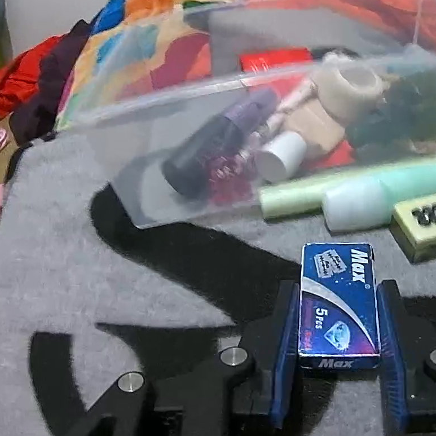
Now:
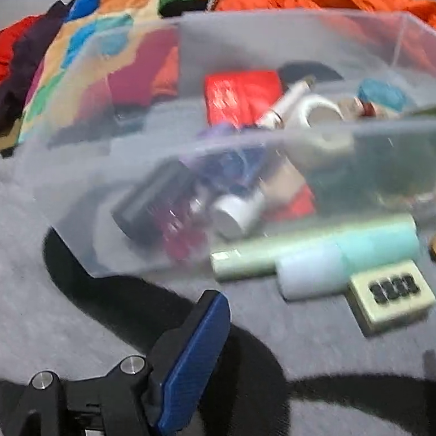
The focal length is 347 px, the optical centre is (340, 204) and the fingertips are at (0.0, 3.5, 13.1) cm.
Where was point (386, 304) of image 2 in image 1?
[430, 226]
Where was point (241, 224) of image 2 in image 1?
[286, 166]
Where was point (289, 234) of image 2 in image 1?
[331, 175]
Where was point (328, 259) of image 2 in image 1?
[371, 191]
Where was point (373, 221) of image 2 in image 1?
[409, 161]
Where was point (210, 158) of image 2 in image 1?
[255, 109]
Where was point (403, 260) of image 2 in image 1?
out of view
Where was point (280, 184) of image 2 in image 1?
[319, 134]
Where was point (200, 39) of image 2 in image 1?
[233, 25]
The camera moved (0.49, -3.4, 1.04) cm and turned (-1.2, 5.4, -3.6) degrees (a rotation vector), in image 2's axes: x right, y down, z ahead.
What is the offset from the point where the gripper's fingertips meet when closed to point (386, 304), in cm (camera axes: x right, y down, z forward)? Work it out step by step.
In image 1: (430, 226)
Lens distortion: small
Corrected for the turn = (430, 226) rotated by (1.2, -5.4, 3.6) degrees = (394, 223)
Disparity in y = 223 − 304 = -81 px
Pixels from centre = 223 − 204 = 19 px
Depth = (focal length × move down − pixels from centre × move ahead) / disparity = (347 × (-3.4) − 19 × 1.04) / (-81) = (-1179.8 − 19.76) / (-81) = -1199.56 / (-81) = 14.8 cm
Right of the camera = (x − centre x) × depth / focal length = (386 − 340) × 14.8 / 347 = 2.0 cm
Down from the camera = (y − centre y) × depth / focal length = (304 − 204) × 14.8 / 347 = 4.3 cm
Offset = (right, down, depth) − fingertips = (2.0, 4.3, 14.8) − (0.0, 3.5, 13.1) = (2.0, 0.8, 1.7) cm
If I closed now, would that point be between the fingertips? maybe
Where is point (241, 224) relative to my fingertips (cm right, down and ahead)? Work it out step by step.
In image 1: (286, 166)
Lens distortion: small
Corrected for the turn = (286, 166) rotated by (1.2, -5.4, 3.6) degrees = (255, 153)
Disparity in y = 153 − 224 = -71 px
Pixels from centre = 153 − 204 = -51 px
Depth = (focal length × move down − pixels from centre × move ahead) / disparity = (347 × (-3.4) − (-51) × 1.04) / (-71) = (-1179.8 − (-53.04)) / (-71) = -1126.76 / (-71) = 15.9 cm
Right of the camera ≈ -4.7 cm
Down from the camera ≈ 1.0 cm
Offset = (right, down, depth) − fingertips = (-4.7, 1.0, 15.9) − (0.0, 3.5, 13.1) = (-4.7, -2.5, 2.8) cm
If I closed now, would that point be between the fingertips? no
